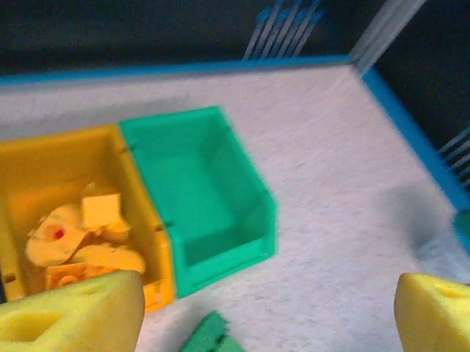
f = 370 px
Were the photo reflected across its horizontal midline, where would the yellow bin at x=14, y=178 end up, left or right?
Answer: left
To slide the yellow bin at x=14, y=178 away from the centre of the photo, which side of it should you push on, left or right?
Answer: right
